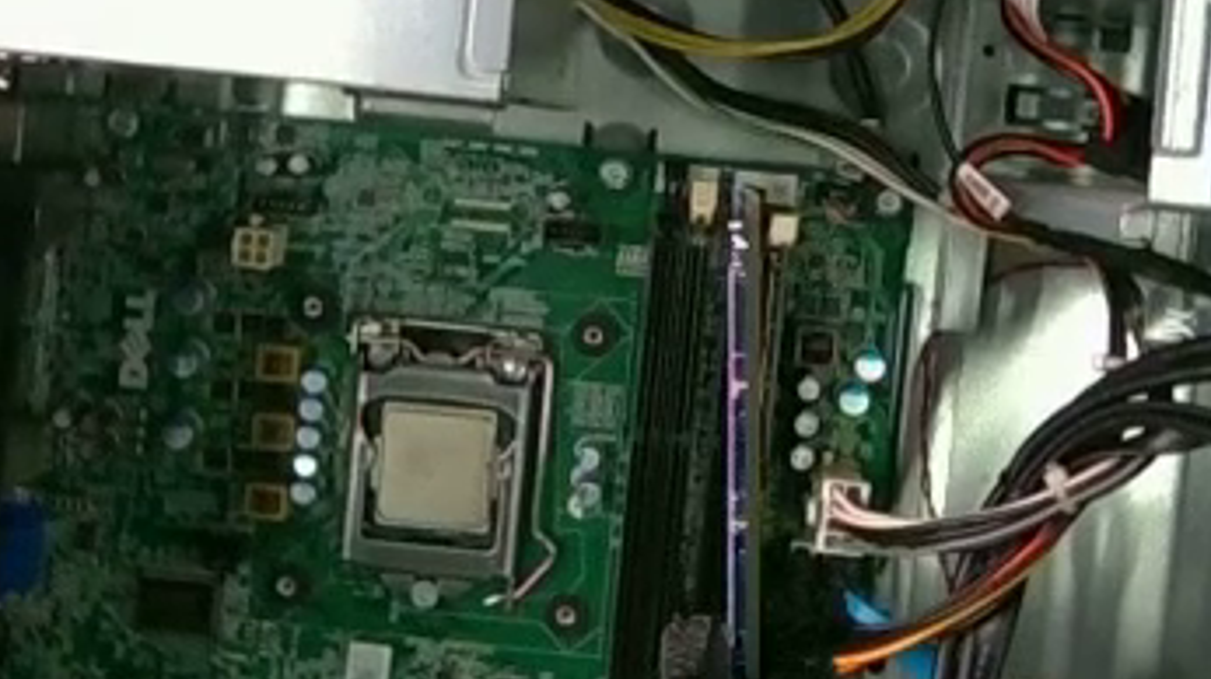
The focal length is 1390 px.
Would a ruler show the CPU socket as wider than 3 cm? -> yes
